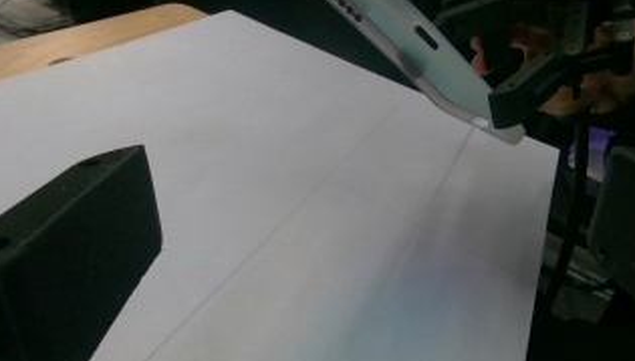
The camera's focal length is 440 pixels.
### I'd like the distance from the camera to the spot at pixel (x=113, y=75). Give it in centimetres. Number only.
46.7

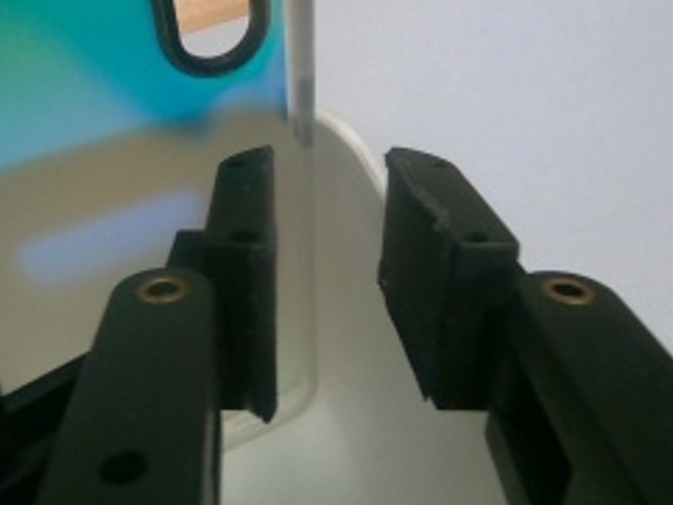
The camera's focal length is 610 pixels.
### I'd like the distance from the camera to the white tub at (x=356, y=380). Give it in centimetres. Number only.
17.2

